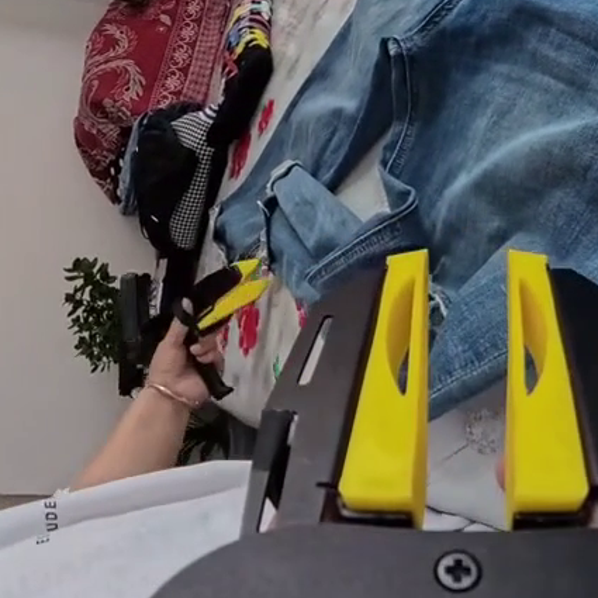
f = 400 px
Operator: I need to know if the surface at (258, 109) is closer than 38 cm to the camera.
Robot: no
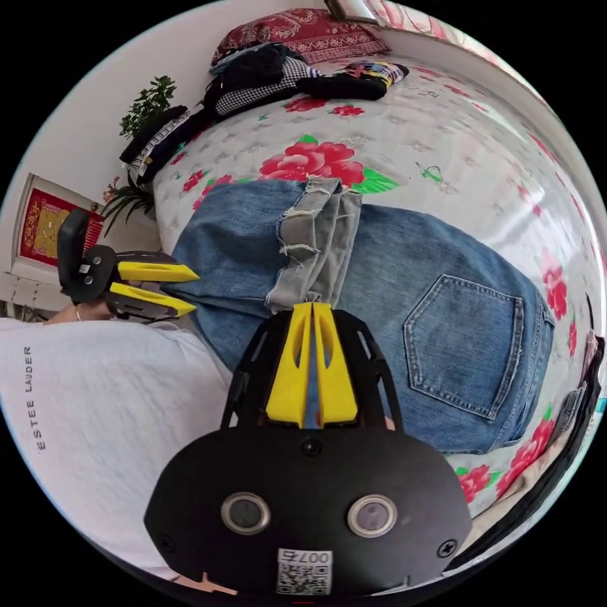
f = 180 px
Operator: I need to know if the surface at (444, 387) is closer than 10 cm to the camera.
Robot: no
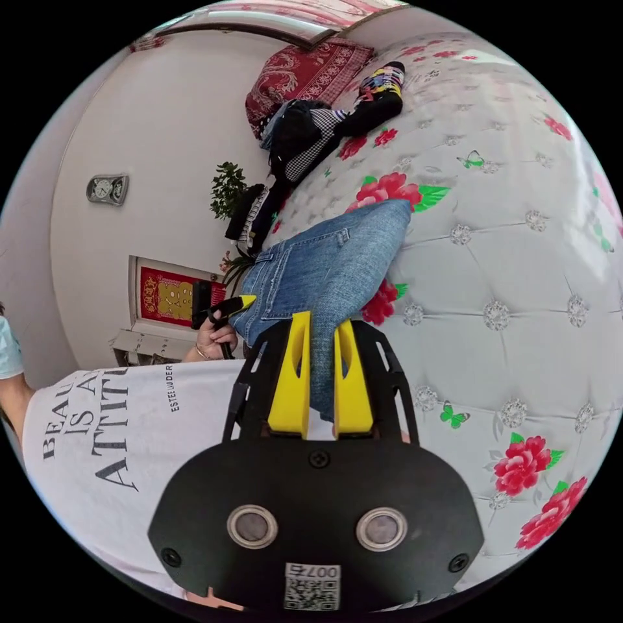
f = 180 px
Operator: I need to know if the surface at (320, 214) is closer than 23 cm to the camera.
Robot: no
